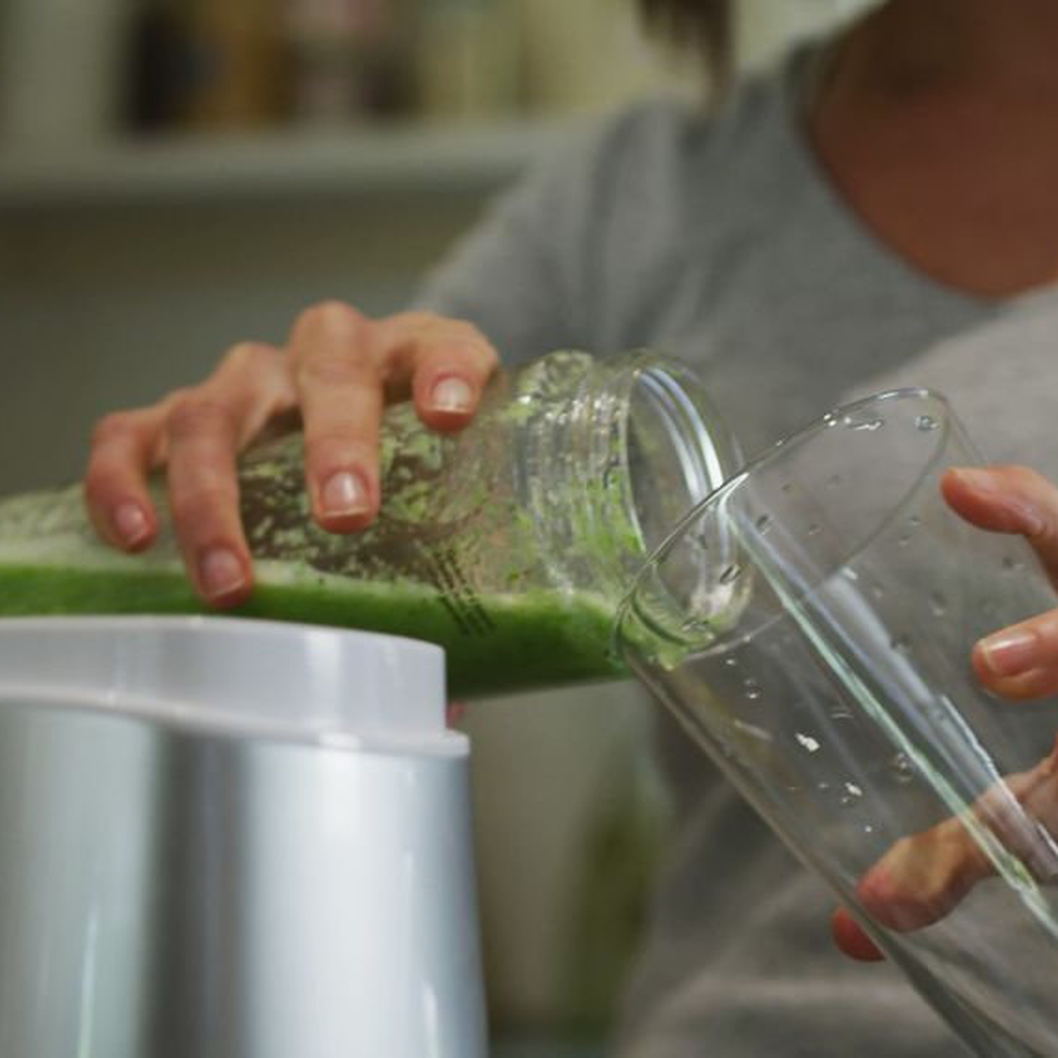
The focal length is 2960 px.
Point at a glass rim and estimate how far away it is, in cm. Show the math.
Location: (776, 455)
Opposite edges: (613, 620), (949, 407)
Apparent size = √((949 − 613)² + (620 − 407)²) = 398 px
True size ≈ 7.6 cm
Depth = focal length × true size / apparent size = 2960 × 7.6 / 398 = 56.5 cm
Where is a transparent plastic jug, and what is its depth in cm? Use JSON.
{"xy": [420, 570], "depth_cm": 60.1}
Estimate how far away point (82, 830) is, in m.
0.534
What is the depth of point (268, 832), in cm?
53.6
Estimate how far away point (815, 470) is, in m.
0.583
